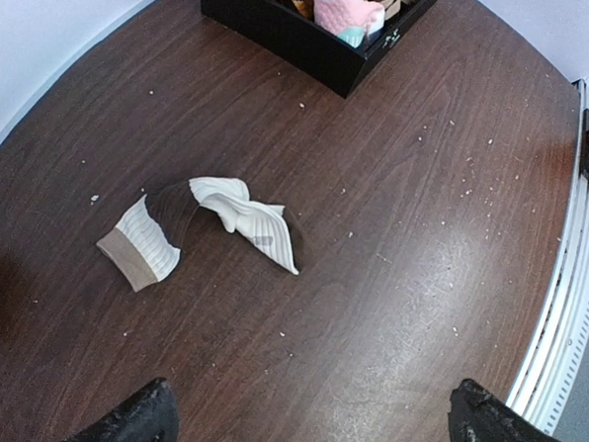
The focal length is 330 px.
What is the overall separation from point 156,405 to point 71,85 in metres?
0.421

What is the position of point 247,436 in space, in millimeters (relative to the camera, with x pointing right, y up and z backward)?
(-47, -204, -270)

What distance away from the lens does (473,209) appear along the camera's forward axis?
0.374m

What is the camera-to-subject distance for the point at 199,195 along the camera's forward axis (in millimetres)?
249

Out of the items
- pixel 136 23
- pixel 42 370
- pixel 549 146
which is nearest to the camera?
pixel 42 370

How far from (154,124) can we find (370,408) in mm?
380

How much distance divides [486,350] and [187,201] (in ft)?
1.185

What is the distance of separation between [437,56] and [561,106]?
306mm

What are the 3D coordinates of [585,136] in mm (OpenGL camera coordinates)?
(568, 172, -465)

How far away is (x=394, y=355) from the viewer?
312mm

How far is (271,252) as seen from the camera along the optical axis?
31.0 centimetres

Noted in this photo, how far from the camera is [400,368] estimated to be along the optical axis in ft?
1.013

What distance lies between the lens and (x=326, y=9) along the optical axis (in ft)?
1.041

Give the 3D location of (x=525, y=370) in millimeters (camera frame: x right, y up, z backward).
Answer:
(296, -192, -327)

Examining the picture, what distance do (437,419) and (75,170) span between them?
1.587 feet

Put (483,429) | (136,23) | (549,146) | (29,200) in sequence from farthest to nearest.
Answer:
(549,146)
(136,23)
(29,200)
(483,429)

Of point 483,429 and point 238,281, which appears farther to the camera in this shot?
point 238,281

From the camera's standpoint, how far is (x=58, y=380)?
25.3 cm

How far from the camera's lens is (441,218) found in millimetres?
362

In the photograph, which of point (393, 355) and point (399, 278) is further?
point (399, 278)

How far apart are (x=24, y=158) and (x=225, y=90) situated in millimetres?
261

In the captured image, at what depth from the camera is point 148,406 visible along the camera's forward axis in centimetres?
7.7

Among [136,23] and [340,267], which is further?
[136,23]
